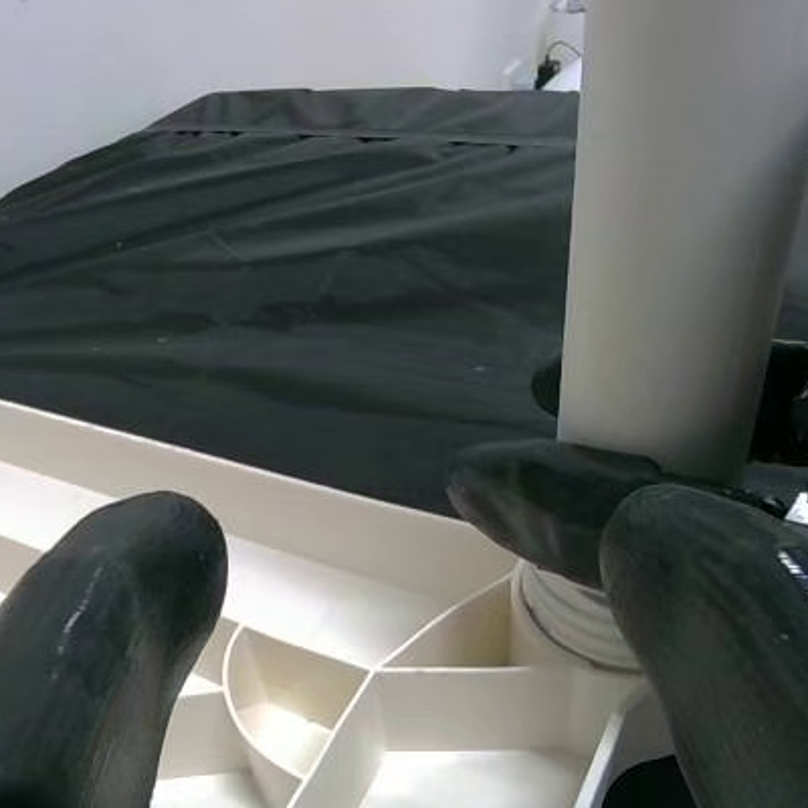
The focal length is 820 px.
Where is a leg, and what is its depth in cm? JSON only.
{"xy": [689, 225], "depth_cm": 12.2}
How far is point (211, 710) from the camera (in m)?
0.163
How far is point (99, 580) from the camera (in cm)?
7.3
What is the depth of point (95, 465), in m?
0.243
